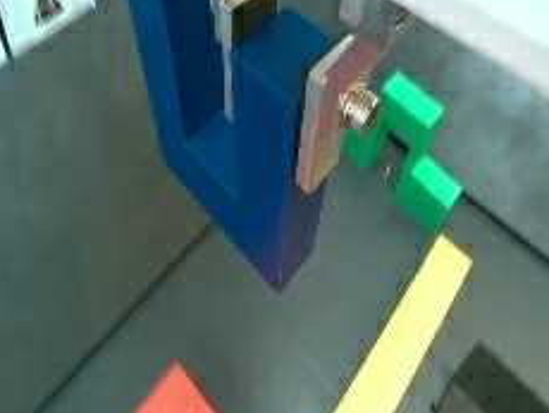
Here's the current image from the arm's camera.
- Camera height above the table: 369 mm.
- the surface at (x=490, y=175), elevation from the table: 26 mm.
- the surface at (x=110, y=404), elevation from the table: 0 mm.
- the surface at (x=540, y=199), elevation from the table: 33 mm.
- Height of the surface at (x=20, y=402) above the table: 19 mm.
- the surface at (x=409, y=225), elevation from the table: 0 mm.
